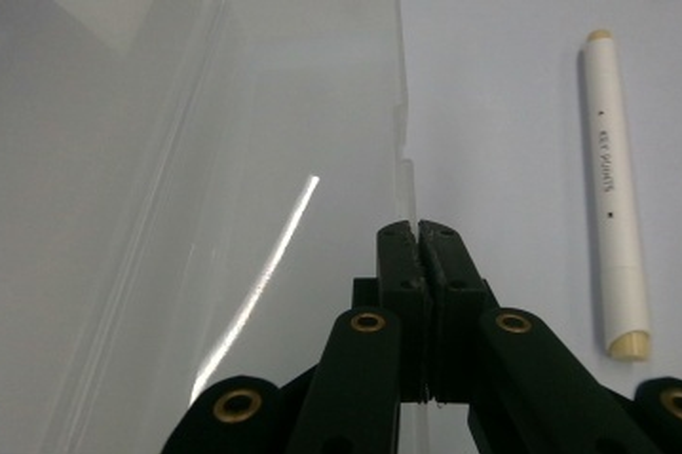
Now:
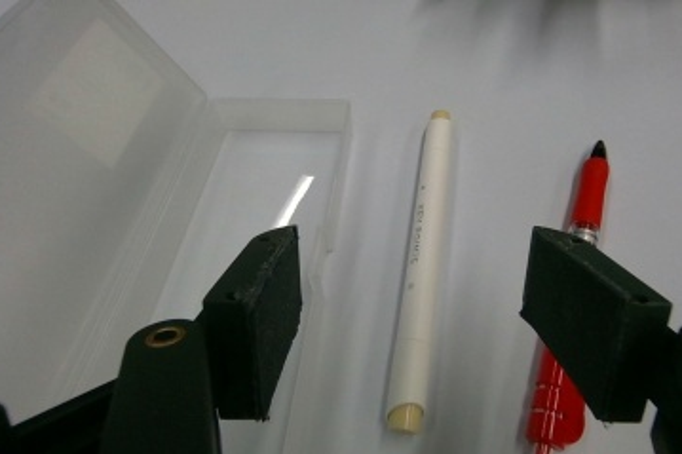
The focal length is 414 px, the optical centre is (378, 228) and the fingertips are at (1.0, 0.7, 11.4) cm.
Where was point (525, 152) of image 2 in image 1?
out of view
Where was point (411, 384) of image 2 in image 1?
[633, 312]
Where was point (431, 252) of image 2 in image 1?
[626, 180]
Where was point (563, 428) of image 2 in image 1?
out of view
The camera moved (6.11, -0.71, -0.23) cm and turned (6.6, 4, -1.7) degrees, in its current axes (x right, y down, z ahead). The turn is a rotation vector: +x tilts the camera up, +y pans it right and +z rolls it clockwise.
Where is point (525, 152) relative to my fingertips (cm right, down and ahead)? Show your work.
Match in image 1: out of view, so can't triangulate
Estimated depth ~ 20.2 cm
Right of the camera = (x - centre x) * depth / focal length = (525 - 378) * 20.2 / 414 = 7.2 cm
Down from the camera = (y - centre y) * depth / focal length = (152 - 228) * 20.2 / 414 = -3.7 cm
From the fingertips = (right, down, depth) - fingertips = (7.2, -3.7, 20.2) - (1.0, 0.7, 11.4) = (6.2, -4.4, 8.8) cm
Would the fingertips close on that exact spot? no
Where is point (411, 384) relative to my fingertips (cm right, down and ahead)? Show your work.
Match in image 1: (633, 312)
Lens distortion: small
Corrected for the turn = (633, 312) rotated by (-6.6, -4, 1.7) degrees = (599, 366)
Shift in x = 599 - 411 = 188 px
Pixels from centre = 599 - 378 = 221 px
Depth = (focal length * move right - pixels from centre * move ahead) / shift = (414 * 6.11 - 221 * (-0.23)) / 188 = (2529.54 - (-50.83)) / 188 = 2580.37 / 188 = 13.7 cm
Right of the camera = (x - centre x) * depth / focal length = (411 - 378) * 13.7 / 414 = 1.1 cm
Down from the camera = (y - centre y) * depth / focal length = (384 - 228) * 13.7 / 414 = 5.2 cm
From the fingertips = (right, down, depth) - fingertips = (1.1, 5.2, 13.7) - (1.0, 0.7, 11.4) = (0.1, 4.5, 2.3) cm
Would the fingertips close on that exact spot? no
